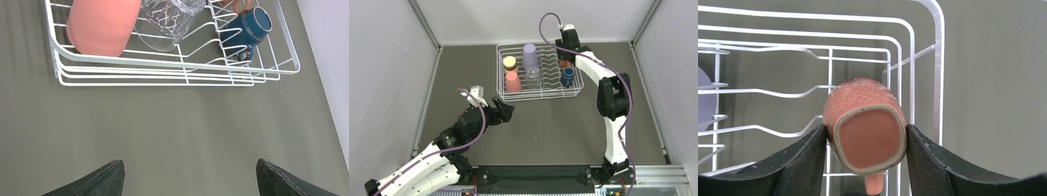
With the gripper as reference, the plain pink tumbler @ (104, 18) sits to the left.
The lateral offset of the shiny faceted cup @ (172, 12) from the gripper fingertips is 2.4 cm to the left.
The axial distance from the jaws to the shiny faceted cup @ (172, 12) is 24.4 cm.
